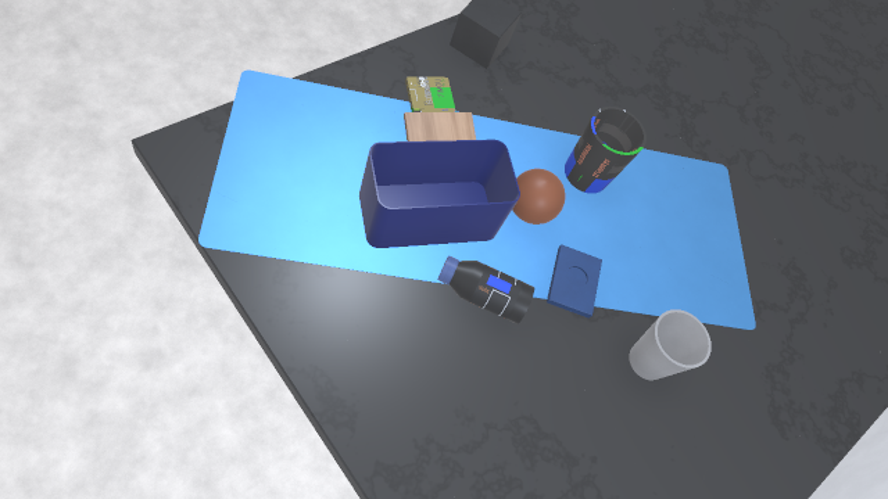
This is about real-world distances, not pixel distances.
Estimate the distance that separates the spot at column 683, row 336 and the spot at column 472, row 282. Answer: 245 mm
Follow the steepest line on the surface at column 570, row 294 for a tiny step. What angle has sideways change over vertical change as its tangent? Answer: 89°
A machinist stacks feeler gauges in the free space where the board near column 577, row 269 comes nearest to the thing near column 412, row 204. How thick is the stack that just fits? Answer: 78 mm
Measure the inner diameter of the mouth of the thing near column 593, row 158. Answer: 64 mm
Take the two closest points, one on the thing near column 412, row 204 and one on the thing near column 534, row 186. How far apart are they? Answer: 15 mm
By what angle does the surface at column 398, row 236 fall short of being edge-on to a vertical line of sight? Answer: 0°
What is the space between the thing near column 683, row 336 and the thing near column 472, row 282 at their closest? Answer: 130 mm
